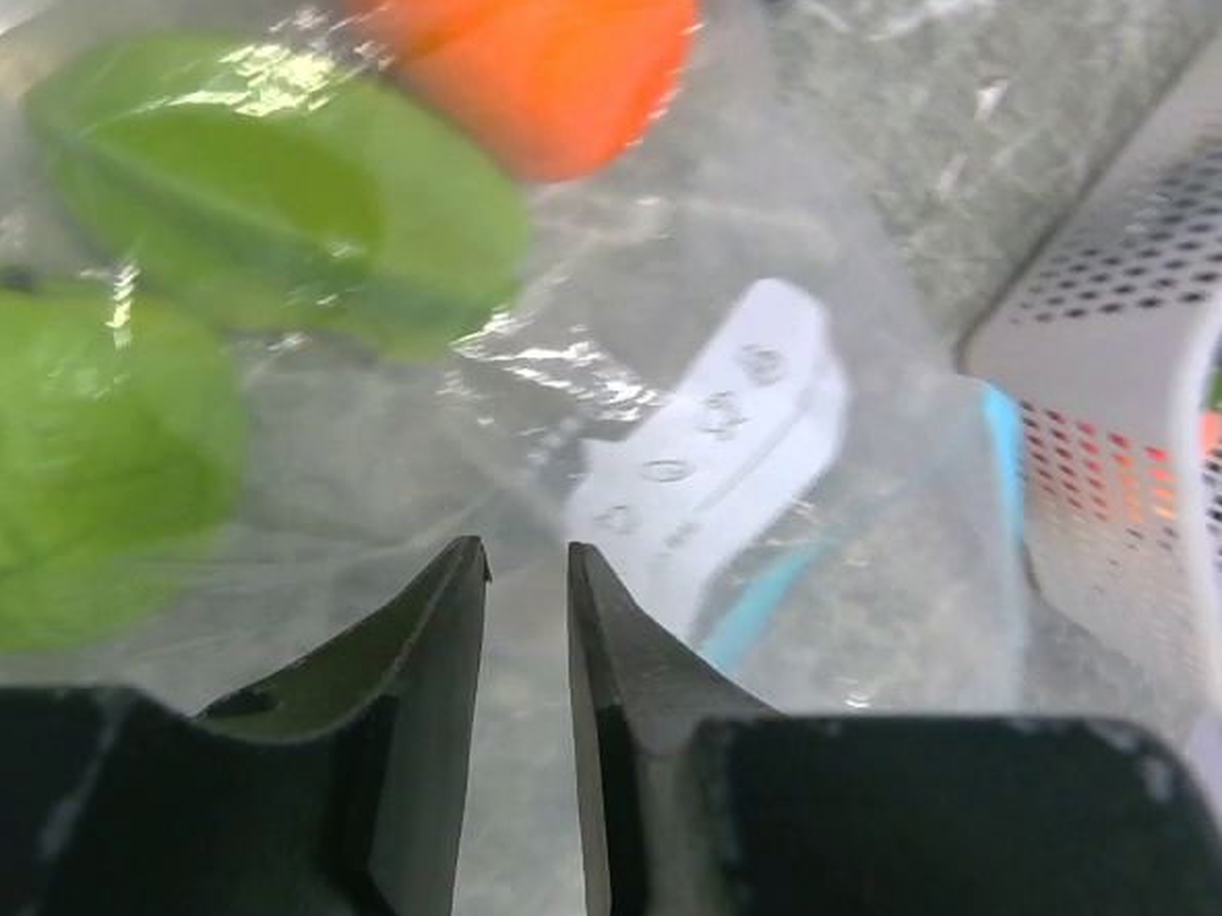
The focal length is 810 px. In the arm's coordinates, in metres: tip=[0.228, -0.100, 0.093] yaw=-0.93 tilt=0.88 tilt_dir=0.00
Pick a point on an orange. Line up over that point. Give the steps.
Orange: at (553, 58)
Spot straight below the gripper: (353, 471)
Offset right in the image ≈ 0.014 m
Offset up in the image ≈ 0.091 m
Image right, in the arm's axes = (cos(yaw), sin(yaw)) = (cos(-0.93), sin(-0.93)) = (0.598, -0.802)
Image up, in the arm's axes = (-sin(yaw), cos(yaw)) = (0.802, 0.598)
Move = offset right × image right + offset up × image up = 0.014 × (0.598, -0.802) + 0.091 × (0.802, 0.598) = (0.081, 0.043) m
New position = tip + move = (0.228, -0.100) + (0.081, 0.043) = (0.309, -0.057) m
Distance to move = √(0.081² + 0.043²) = 0.092 m
Already lined up (within 0.02 m)? 0.092 ≥ 0.02, so no
